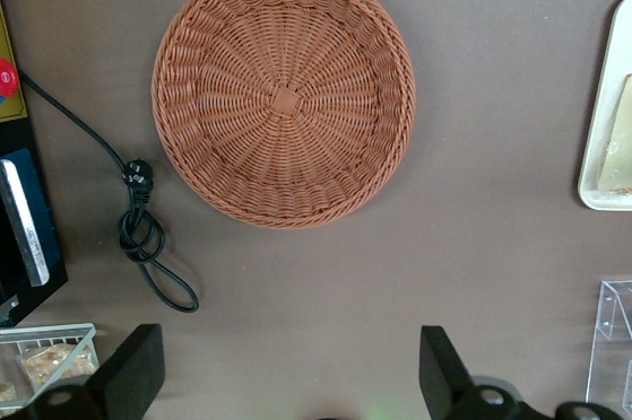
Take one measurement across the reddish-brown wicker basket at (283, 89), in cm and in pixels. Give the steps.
True size ≈ 28.9 cm
Edge pixels: (153, 94), (414, 94)
Size in the image = 414 − 153 = 261 px
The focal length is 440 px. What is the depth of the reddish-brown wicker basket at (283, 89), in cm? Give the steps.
Distance = focal length × true size / size in the image = 440 × 28.9 / 261 = 48.7 cm
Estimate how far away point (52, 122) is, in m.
0.550
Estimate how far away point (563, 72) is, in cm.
52.3
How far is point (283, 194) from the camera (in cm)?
55.2
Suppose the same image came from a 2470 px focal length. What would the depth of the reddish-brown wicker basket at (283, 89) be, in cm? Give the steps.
Distance = focal length × true size / size in the image = 2470 × 28.9 / 261 = 273.5 cm
